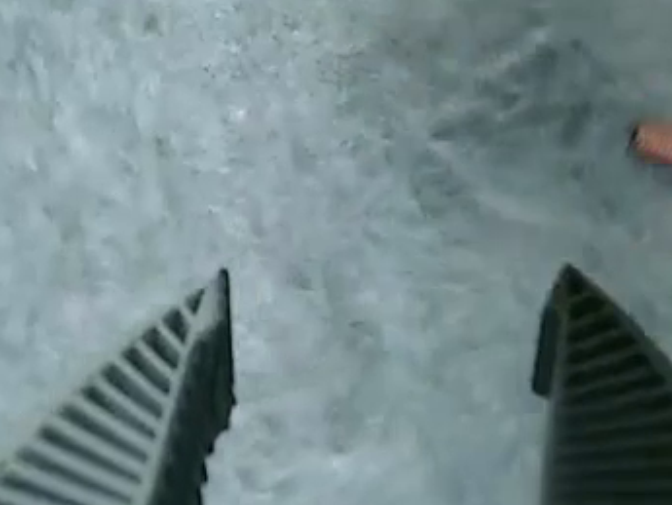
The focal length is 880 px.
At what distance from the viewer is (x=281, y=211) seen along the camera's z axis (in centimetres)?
23.1

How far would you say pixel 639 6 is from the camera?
8.61 inches

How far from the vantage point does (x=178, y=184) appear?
23.4 centimetres

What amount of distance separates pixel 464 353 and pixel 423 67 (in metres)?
0.07

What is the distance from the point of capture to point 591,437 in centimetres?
10.4

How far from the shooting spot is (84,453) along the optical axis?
9.5cm

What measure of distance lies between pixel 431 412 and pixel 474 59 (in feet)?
0.30

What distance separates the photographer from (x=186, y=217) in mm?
234

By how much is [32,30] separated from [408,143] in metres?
0.11

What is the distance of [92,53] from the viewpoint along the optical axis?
23.3 centimetres

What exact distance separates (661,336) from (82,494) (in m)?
0.17

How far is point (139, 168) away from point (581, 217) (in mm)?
117

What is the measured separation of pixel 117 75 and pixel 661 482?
181mm

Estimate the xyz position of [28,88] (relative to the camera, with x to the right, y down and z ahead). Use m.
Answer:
(-0.083, -0.044, 0.235)

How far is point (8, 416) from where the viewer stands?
0.788 feet

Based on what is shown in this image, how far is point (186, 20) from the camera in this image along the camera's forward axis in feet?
0.76

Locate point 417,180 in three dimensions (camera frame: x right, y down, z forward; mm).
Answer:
(21, -19, 228)

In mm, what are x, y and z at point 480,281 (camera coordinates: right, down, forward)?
(37, 8, 229)
